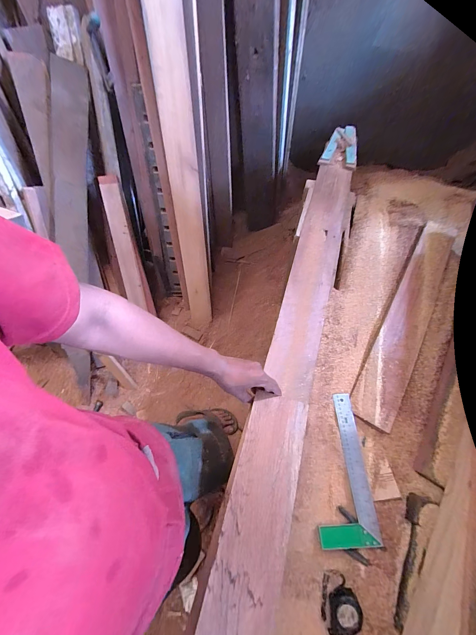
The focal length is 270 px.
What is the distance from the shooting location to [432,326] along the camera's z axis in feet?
2.68

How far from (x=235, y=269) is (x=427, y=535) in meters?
1.43

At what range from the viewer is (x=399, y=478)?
63.2 centimetres

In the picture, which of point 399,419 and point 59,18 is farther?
point 59,18

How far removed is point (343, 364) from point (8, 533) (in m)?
0.72

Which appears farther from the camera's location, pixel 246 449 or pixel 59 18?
pixel 59 18

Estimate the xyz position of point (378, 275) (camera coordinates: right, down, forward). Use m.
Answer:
(0.480, -0.143, 0.926)

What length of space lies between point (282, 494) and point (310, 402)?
0.24m

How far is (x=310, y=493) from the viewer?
0.60 m

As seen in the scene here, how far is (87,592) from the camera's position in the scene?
0.21 metres

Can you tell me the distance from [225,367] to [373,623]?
22.80 inches

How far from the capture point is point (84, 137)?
1.22m

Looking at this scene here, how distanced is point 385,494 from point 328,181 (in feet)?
3.60

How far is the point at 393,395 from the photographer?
2.318 ft

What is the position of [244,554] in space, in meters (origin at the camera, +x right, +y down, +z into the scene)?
(0.011, 0.381, 0.435)

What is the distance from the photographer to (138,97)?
1.00 meters

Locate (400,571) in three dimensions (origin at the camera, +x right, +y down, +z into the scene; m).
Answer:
(0.336, 0.525, 0.558)

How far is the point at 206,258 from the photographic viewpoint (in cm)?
147.1

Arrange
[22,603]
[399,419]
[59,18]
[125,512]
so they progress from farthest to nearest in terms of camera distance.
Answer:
[59,18], [399,419], [125,512], [22,603]

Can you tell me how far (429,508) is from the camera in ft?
1.96

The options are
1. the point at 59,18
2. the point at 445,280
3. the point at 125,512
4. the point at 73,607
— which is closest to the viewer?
the point at 73,607

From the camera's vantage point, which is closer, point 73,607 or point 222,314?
point 73,607

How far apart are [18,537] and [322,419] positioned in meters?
0.62
